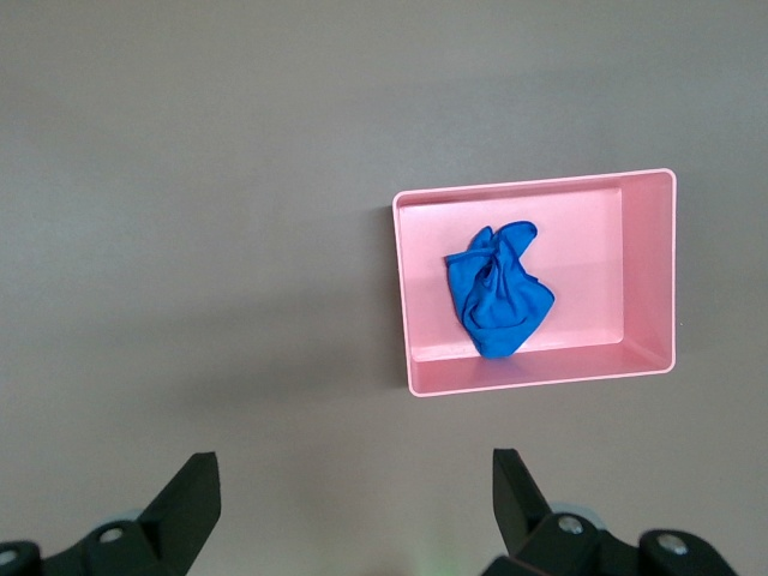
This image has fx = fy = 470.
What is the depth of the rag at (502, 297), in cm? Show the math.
Actual size ≈ 16.7 cm
Edge pixels: (485, 228), (516, 350)
Apparent size = √((516 − 485)² + (350 − 228)²) = 126 px
Depth = focal length × actual size ÷ apparent size = 470 × 16.7 ÷ 126 = 62.3 cm
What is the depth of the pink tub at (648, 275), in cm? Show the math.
Actual size ≈ 33.3 cm
Edge pixels: (401, 295), (674, 271)
Apparent size = √((674 − 401)² + (295 − 271)²) = 274 px
Depth = focal length × actual size ÷ apparent size = 470 × 33.3 ÷ 274 = 57.1 cm
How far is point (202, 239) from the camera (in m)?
0.613
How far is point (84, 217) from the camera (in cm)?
60.6
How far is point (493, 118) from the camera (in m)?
0.595
